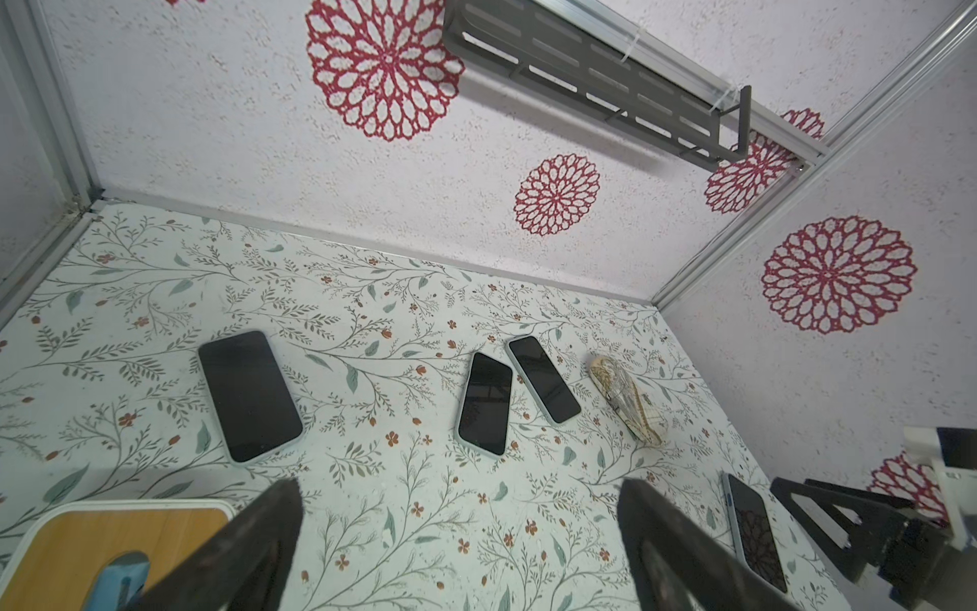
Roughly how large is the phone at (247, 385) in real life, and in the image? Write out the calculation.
True span: about 13.9 cm
Opposite edges: (231, 336), (269, 452)
Span in pixels = sqrt((269 - 231)^2 + (452 - 336)^2) = 122 px
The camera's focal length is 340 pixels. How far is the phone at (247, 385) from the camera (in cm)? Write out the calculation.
Distance from the camera = focal length * true span / span in pixels = 340 * 13.9 / 122 = 38.7 cm
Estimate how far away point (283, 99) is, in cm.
47.4
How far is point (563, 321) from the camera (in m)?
0.675
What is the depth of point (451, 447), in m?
0.432
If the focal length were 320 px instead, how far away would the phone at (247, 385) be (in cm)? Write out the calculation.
Distance from the camera = focal length * true span / span in pixels = 320 * 13.9 / 122 = 36.5 cm
